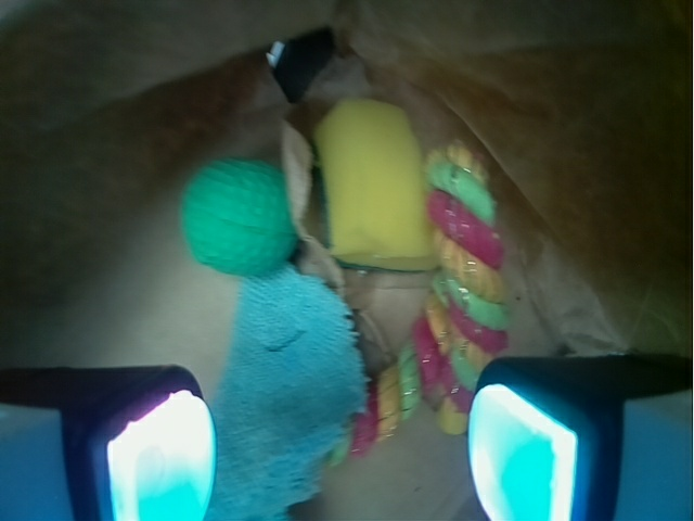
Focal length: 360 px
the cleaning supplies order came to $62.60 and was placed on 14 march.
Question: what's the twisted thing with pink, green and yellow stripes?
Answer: a twisted rope

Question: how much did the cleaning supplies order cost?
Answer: the cleaning supplies order cost $62.60.

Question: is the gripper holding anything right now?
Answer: no, the gripper's fingers are open and there's nothing held between them.

Question: Quick check: how far is the yellow sponge block at <374, 185> from pixel <116, 61>?
Answer: 7.8 cm

Question: For this image, determine the depth of the yellow sponge block at <374, 185>.
Answer: 11.4 cm

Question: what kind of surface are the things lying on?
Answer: creased brown paper

Question: If you measured from the camera, would pixel <116, 61> or the green ball at <238, 215> be closer?
Answer: pixel <116, 61>

